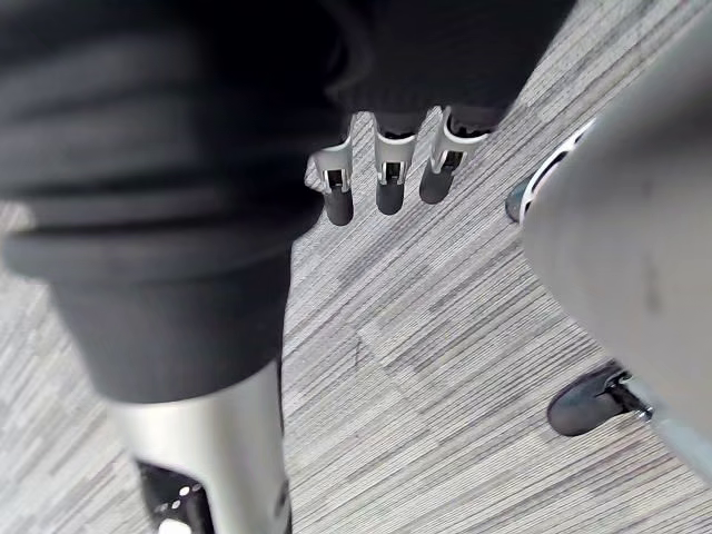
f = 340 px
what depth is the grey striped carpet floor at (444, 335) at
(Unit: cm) 61.1 centimeters.
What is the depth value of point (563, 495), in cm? 61.6 centimeters.
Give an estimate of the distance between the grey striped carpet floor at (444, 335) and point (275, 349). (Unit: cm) 58.4 centimeters.
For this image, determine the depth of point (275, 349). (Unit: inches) 2.6 inches.
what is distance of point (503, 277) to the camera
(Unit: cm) 56.5 centimeters.
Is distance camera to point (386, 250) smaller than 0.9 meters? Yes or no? Yes.
